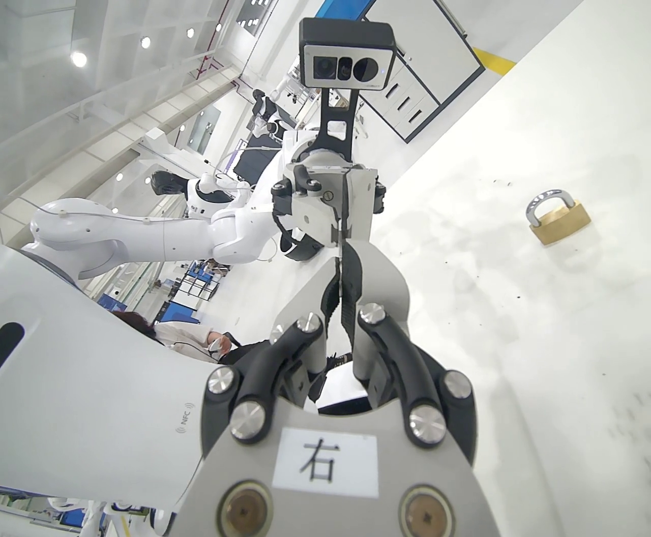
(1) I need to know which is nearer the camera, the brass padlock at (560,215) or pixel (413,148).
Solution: the brass padlock at (560,215)
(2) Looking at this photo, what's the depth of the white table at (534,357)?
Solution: about 0.21 metres
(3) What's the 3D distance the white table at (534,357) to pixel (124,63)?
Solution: about 5.59 metres
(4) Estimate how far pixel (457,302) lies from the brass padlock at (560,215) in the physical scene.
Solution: about 0.14 metres
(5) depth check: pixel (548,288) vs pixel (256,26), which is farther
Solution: pixel (256,26)
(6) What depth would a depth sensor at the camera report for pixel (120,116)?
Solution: about 3.69 metres
